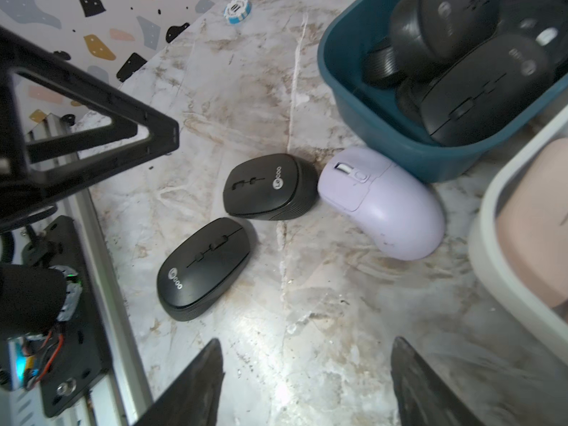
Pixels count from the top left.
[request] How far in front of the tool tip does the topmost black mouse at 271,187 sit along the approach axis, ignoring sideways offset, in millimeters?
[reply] approx. 140mm
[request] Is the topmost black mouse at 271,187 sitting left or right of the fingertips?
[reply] left
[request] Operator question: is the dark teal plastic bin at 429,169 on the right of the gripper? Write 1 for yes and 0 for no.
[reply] 1
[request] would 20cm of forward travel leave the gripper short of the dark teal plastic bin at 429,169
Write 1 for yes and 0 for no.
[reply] 0
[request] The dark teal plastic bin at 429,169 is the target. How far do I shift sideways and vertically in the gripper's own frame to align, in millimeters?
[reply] right 87mm; up 37mm
